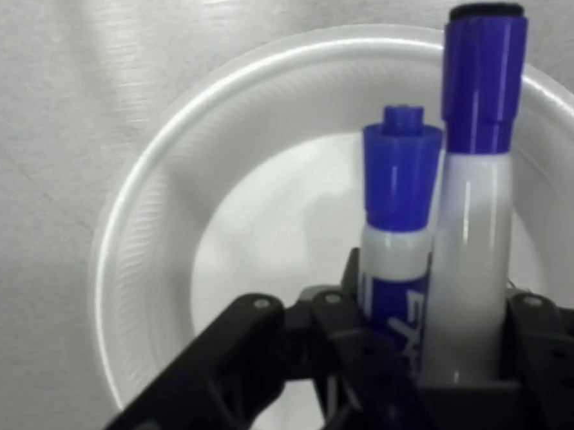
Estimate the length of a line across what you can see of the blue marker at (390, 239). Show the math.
Actual size ≈ 1.8 cm
Endpoints: (362, 237), (430, 243)
Size in pixels = √((430 - 362)² + (243 - 237)²) = 68 px
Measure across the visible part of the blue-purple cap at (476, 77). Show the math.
Actual size ≈ 1.7 cm
Endpoints: (443, 76), (520, 80)
Size in pixels = √((520 - 443)² + (80 - 76)²) = 77 px
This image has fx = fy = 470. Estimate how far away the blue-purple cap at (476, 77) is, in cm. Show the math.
Distance = focal length · actual size / size in pixels = 470 · 1.7 / 77 = 10.4 cm
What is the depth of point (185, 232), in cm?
20.3
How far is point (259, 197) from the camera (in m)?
0.204
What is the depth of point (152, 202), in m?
0.191
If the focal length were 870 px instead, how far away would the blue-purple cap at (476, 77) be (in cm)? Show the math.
Distance = focal length · actual size / size in pixels = 870 · 1.7 / 77 = 19.2 cm
